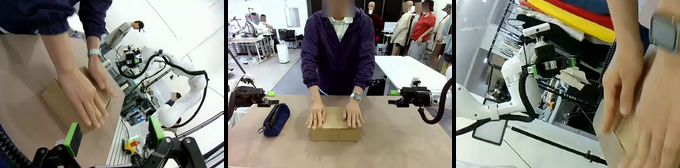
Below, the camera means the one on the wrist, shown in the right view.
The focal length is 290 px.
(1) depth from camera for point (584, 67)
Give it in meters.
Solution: Estimated at 2.050 m.
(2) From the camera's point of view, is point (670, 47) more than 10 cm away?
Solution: yep
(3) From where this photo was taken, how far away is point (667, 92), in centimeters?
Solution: Maybe 31.9 cm.
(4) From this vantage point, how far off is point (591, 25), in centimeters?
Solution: Close to 187.2 cm.
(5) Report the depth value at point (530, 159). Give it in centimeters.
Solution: About 115.9 cm.
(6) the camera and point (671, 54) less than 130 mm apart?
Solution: nope
